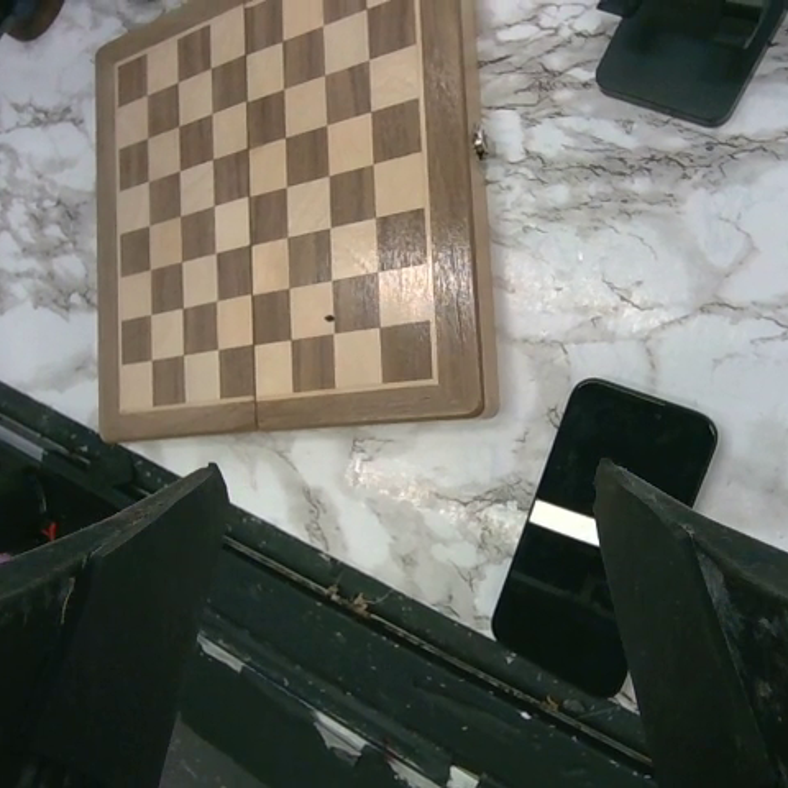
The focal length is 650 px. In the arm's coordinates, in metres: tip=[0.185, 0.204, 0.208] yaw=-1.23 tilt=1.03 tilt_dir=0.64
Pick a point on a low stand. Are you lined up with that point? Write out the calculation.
Low stand: at (680, 58)
Spot straight below the gripper: (593, 467)
Error right in the picture ≈ 0.052 m
Error up in the picture ≈ 0.195 m
Picture right, in the arm's axes = (cos(yaw), sin(yaw)) = (cos(-1.23), sin(-1.23)) = (0.334, -0.942)
Picture up, in the arm's axes = (-sin(yaw), cos(yaw)) = (0.942, 0.334)
Move = error right · picture right + error up · picture up = 0.052 · (0.334, -0.942) + 0.195 · (0.942, 0.334) = (0.201, 0.016) m
Target = tip + move = (0.185, 0.204) + (0.201, 0.016) = (0.386, 0.220) m
Distance to move = √(0.201² + 0.016²) = 0.202 m
Lined up (within 0.02 m)? 0.202 ≥ 0.02, so no
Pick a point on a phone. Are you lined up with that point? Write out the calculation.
Phone: at (552, 616)
Spot straight below the gripper: (593, 467)
Error right in the picture ≈ -0.022 m
Error up in the picture ≈ -0.074 m
Picture right, in the arm's axes = (cos(yaw), sin(yaw)) = (cos(-1.23), sin(-1.23)) = (0.334, -0.942)
Picture up, in the arm's axes = (-sin(yaw), cos(yaw)) = (0.942, 0.334)
Move = error right · picture right + error up · picture up = -0.022 · (0.334, -0.942) + (-0.074) · (0.942, 0.334) = (-0.077, -0.004) m
Target = tip + move = (0.185, 0.204) + (-0.077, -0.004) = (0.108, 0.200) m
Distance to move = √((-0.077)² + (-0.004)²) = 0.077 m
Lined up (within 0.02 m)? 0.077 ≥ 0.02, so no
